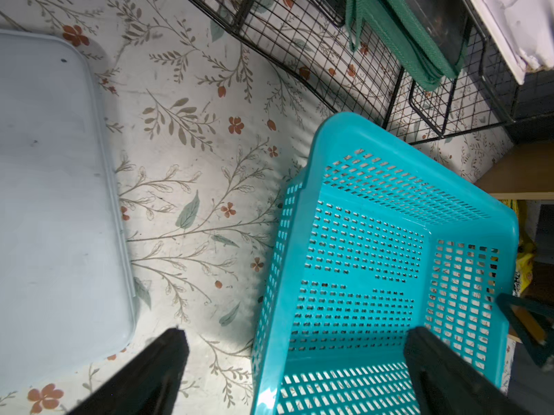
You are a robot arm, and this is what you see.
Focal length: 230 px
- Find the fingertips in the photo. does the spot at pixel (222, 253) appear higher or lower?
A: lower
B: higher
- B
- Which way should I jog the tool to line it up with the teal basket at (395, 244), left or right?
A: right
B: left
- A
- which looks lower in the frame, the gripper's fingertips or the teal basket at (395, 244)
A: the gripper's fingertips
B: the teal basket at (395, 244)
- A
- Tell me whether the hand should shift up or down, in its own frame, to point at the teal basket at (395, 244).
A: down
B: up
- A
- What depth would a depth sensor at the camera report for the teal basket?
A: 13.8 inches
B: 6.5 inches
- A
